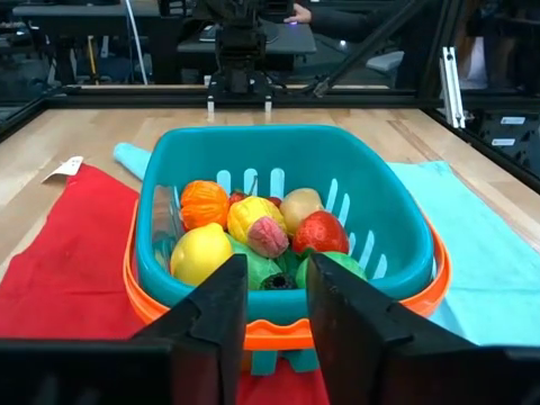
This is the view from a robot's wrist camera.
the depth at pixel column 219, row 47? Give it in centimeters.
63.9
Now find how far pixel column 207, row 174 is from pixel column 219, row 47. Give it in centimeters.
38.1
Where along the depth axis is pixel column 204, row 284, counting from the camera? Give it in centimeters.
7.9
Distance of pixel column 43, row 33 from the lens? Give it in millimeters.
963
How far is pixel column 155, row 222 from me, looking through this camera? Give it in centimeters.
21.3
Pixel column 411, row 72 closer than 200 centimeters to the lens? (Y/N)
Y
